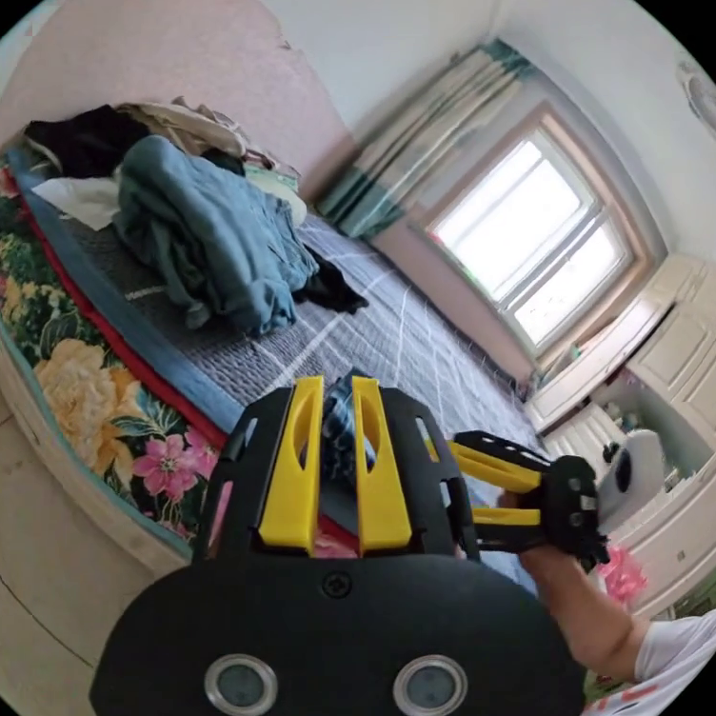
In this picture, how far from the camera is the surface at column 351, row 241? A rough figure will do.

Measured from the camera, the surface at column 351, row 241 is 170cm away.

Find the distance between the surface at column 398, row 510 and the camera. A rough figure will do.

The surface at column 398, row 510 is at a depth of 7cm.

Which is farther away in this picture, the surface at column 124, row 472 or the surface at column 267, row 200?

Depth comparison of the surface at column 124, row 472 and the surface at column 267, row 200: the farther is the surface at column 267, row 200.

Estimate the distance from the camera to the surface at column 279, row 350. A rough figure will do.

Relative to the camera, the surface at column 279, row 350 sits at a depth of 34cm.

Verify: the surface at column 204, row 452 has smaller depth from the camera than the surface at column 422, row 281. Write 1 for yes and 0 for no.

1

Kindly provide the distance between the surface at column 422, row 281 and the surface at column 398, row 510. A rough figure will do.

The surface at column 422, row 281 and the surface at column 398, row 510 are 209cm apart.

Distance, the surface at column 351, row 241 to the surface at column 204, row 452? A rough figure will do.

distance from the surface at column 351, row 241 to the surface at column 204, row 452 is roughly 174cm

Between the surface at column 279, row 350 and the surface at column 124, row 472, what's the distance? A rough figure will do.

From the surface at column 279, row 350 to the surface at column 124, row 472 it is 23cm.

